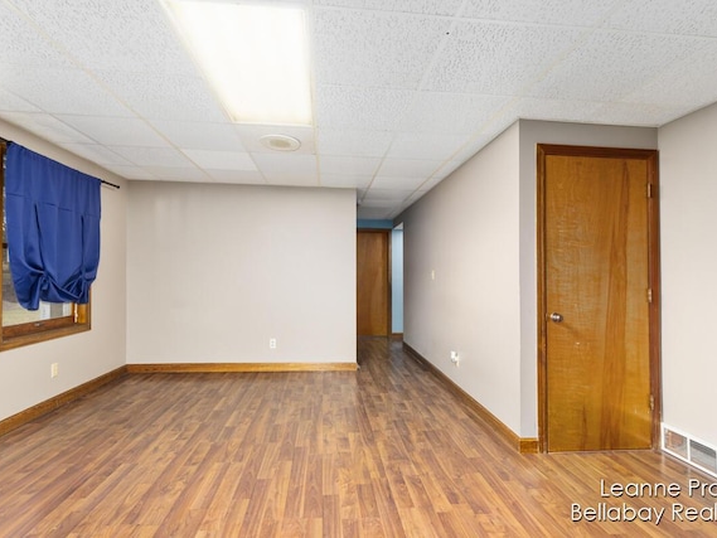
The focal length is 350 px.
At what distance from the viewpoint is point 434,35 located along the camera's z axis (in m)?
1.59

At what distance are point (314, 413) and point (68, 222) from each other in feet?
9.16

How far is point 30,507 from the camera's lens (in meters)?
1.73

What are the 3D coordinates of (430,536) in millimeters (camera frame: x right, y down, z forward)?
(322, 1203, 1584)

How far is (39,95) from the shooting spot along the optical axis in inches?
83.3

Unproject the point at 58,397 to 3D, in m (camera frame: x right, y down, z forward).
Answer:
(-2.66, 1.14, 3.05)

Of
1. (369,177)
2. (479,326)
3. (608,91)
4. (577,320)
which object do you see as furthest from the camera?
(369,177)

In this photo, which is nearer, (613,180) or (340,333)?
(613,180)

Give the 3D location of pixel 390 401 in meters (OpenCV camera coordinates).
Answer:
(0.29, 1.25, 3.31)

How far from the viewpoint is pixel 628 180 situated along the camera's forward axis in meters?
2.49

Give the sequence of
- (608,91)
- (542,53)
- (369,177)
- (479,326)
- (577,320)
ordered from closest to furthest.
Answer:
(542,53), (608,91), (577,320), (479,326), (369,177)

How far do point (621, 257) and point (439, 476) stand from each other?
1920mm

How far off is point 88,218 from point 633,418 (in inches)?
193

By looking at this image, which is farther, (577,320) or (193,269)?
(193,269)

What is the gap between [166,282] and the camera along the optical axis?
4.20m

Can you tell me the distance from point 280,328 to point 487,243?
105 inches

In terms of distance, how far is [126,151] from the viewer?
3.11m

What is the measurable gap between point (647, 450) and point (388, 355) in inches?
124

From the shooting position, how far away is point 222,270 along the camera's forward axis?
4.28m

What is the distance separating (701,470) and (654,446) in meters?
0.30

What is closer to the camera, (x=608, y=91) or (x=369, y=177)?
(x=608, y=91)

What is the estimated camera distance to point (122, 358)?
4.08 metres

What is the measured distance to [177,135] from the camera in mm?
2725
